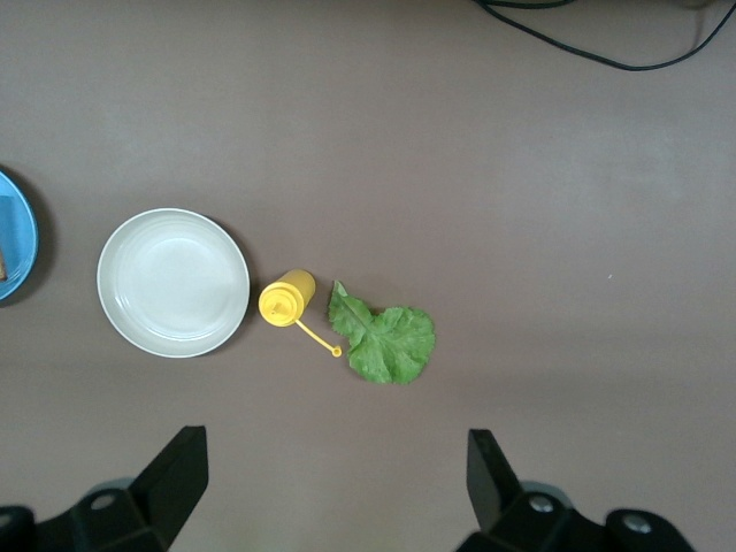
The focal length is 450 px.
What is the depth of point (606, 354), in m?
0.626
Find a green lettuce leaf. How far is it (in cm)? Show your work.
Location: (392, 344)
Endpoints: (331, 323), (428, 357)
Span in pixels = sqrt((428 - 331)^2 + (357 - 323)^2) = 103 px
True span ≈ 14.0 cm
Depth = focal length * true span / span in pixels = 450 * 14.0 / 103 = 61.2 cm
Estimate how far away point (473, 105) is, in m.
0.573
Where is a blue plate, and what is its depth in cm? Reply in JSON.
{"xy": [18, 229], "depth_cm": 57.5}
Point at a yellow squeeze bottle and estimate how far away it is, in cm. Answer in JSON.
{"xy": [284, 299], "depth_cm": 45.4}
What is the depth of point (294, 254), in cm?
59.7
